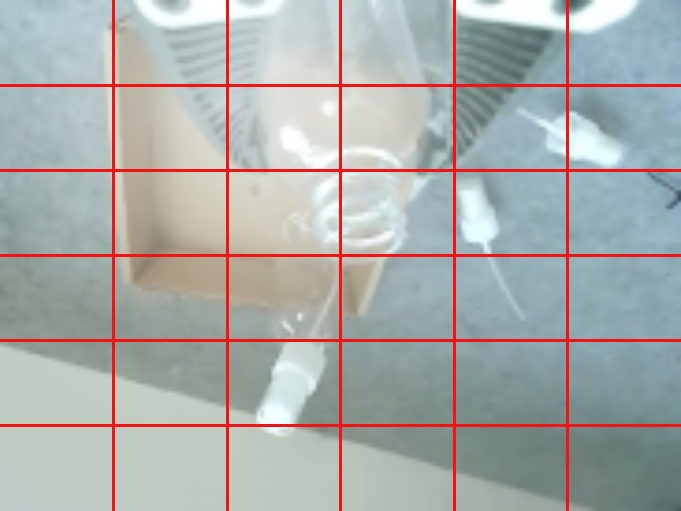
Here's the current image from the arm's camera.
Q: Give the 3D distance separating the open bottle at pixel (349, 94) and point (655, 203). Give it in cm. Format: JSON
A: {"estimate_cm": 29.2}
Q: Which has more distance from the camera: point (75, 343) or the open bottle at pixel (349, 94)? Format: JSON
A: {"estimate": "point (75, 343)"}
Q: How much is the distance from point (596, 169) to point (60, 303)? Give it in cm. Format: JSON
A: {"estimate_cm": 38.7}
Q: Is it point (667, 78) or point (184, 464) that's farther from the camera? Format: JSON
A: {"estimate": "point (184, 464)"}
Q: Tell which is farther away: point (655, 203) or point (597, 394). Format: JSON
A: {"estimate": "point (597, 394)"}
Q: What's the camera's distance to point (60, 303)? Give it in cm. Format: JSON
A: {"estimate_cm": 36.9}
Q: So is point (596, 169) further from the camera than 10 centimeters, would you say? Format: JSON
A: {"estimate": true}
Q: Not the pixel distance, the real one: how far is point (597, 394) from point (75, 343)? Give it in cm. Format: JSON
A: {"estimate_cm": 45.8}
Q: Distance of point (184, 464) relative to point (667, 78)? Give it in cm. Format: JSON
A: {"estimate_cm": 43.3}
